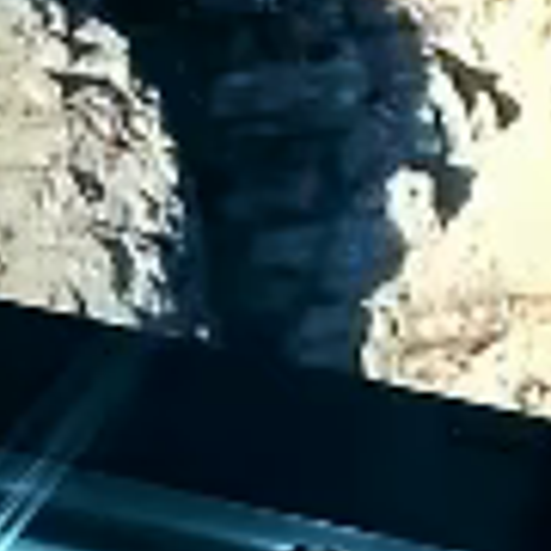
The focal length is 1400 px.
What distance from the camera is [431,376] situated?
33.5 centimetres

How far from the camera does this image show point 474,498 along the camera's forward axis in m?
0.34

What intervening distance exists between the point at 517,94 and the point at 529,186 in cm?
2.1

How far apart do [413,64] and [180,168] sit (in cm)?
5.9

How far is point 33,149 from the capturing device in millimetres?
340

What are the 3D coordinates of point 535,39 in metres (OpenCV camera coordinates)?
(0.057, -0.051, 0.312)

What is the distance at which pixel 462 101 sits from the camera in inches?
12.52

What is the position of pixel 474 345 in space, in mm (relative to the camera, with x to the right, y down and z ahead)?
(47, 17, 331)

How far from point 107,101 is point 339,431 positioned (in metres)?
0.10

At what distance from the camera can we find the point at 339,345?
338 millimetres

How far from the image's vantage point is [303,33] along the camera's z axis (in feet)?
1.05

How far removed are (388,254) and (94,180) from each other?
0.236 feet

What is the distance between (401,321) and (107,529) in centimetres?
9.6

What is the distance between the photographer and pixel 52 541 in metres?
0.36

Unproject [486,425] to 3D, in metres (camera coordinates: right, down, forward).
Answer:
(0.051, 0.036, 0.336)

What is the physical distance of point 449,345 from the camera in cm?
33.3

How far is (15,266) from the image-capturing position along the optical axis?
34.8cm

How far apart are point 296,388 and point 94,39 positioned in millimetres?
94
